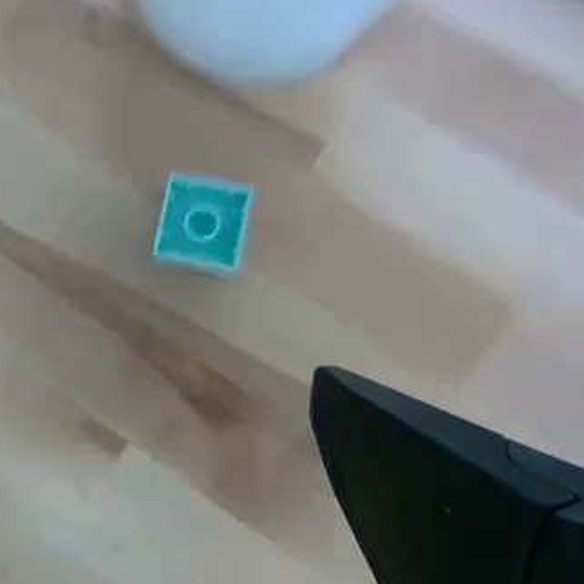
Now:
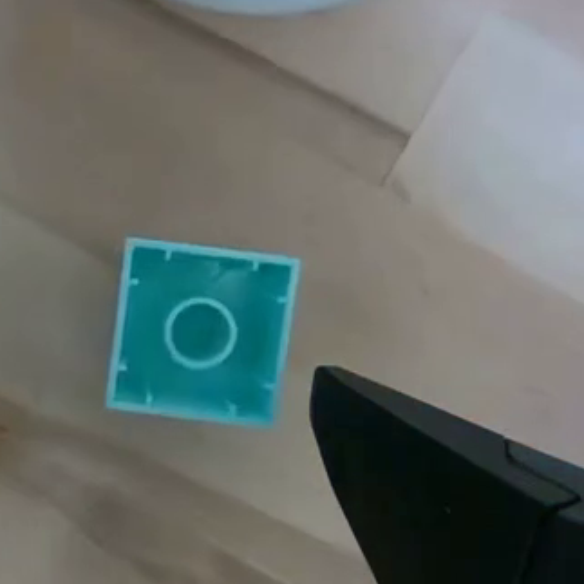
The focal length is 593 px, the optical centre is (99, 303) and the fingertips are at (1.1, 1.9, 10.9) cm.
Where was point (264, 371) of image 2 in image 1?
[233, 244]
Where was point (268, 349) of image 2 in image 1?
[235, 234]
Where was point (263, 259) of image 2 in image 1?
[234, 190]
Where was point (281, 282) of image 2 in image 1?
[242, 202]
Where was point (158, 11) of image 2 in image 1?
[193, 80]
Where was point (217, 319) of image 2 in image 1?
[211, 218]
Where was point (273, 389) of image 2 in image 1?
[237, 252]
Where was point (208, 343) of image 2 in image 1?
[206, 229]
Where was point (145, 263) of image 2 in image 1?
[176, 190]
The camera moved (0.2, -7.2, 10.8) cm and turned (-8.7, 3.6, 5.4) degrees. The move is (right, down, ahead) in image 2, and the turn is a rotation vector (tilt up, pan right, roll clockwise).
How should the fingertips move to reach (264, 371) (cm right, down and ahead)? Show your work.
In image 1: (233, 244)
Lens distortion: small
Corrected for the turn = (233, 244) rotated by (8.7, -3.6, -5.4) degrees = (187, 141)
Parallax in y = 141 - 371 = -230 px
Pixels from centre = 141 - 303 = -162 px
Depth = (focal length * move down - pixels from centre * move ahead) / parallax = (593 * (-7.2) - (-162) * 10.8) / (-230) = (-4269.6 - (-1749.6)) / (-230) = -2520 / (-230) = 11.0 cm
Right of the camera = (x - centre x) * depth / focal length = (264 - 99) * 11.0 / 593 = 3.1 cm
Down from the camera = (y - centre y) * depth / focal length = (371 - 303) * 11.0 / 593 = 1.3 cm
Offset = (right, down, depth) - fingertips = (3.1, 1.3, 11.0) - (1.1, 1.9, 10.9) = (2.0, -0.6, 0.1) cm
Between the fingers? maybe
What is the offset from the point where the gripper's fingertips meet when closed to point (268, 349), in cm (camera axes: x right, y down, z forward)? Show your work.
In image 1: (235, 234)
Lens distortion: small
Corrected for the turn = (235, 234) rotated by (8.7, -3.6, -5.4) degrees = (188, 131)
Parallax in y = 131 - 349 = -218 px
Pixels from centre = 131 - 303 = -172 px
Depth = (focal length * move down - pixels from centre * move ahead) / parallax = (593 * (-7.2) - (-172) * 10.8) / (-218) = (-4269.6 - (-1857.6)) / (-218) = -2412 / (-218) = 11.1 cm
Right of the camera = (x - centre x) * depth / focal length = (268 - 99) * 11.1 / 593 = 3.2 cm
Down from the camera = (y - centre y) * depth / focal length = (349 - 303) * 11.1 / 593 = 0.9 cm
Offset = (right, down, depth) - fingertips = (3.2, 0.9, 11.1) - (1.1, 1.9, 10.9) = (2.1, -1.0, 0.2) cm
Between the fingers? maybe
